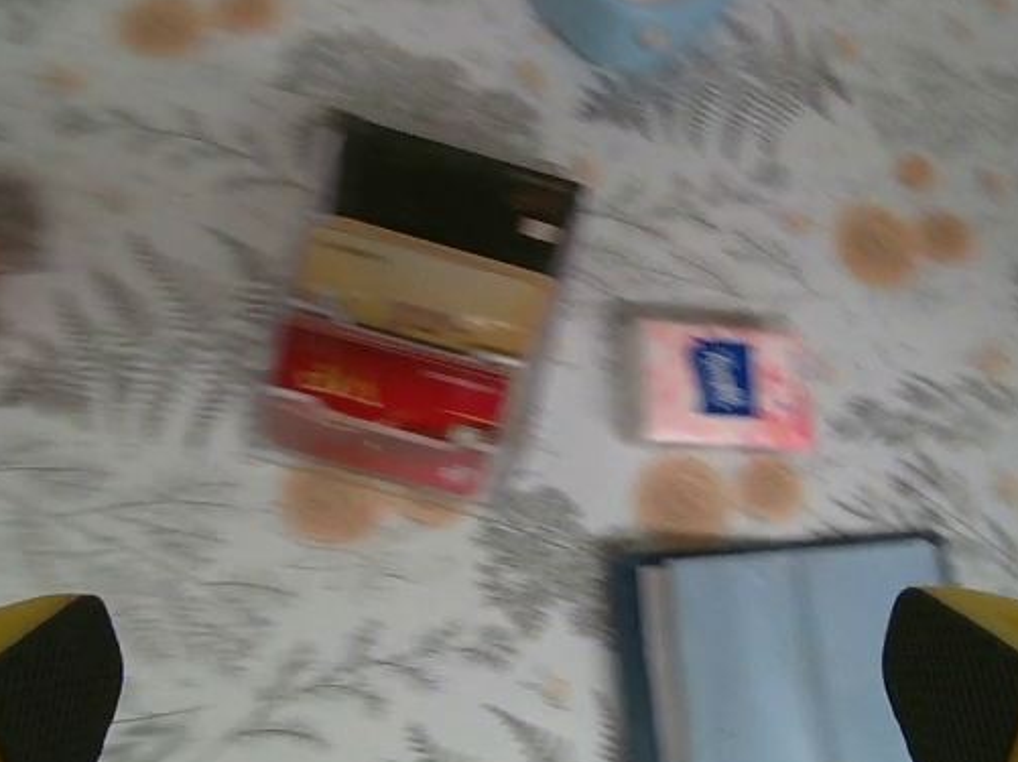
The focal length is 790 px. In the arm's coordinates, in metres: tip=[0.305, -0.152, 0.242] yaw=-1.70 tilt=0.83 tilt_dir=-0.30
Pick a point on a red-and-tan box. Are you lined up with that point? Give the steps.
Red-and-tan box: pixel (417, 358)
Where the gripper would land if it went straight down: (392, 639)
Offset right in the image ≈ 0.005 m
Offset up in the image ≈ 0.096 m
Image right, in the arm's axes = (cos(yaw), sin(yaw)) = (cos(-1.70), sin(-1.70)) = (-0.129, -0.992)
Image up, in the arm's axes = (-sin(yaw), cos(yaw)) = (0.992, -0.129)
Move = offset right · image right + offset up · image up = 0.005 · (-0.129, -0.992) + 0.096 · (0.992, -0.129) = (0.095, -0.017) m
Goal = tip + move = (0.305, -0.152) + (0.095, -0.017) = (0.400, -0.169) m
Distance to move = √(0.095² + (-0.017)²) = 0.097 m
Lined up (within 0.02 m)? 0.097 ≥ 0.02, so no
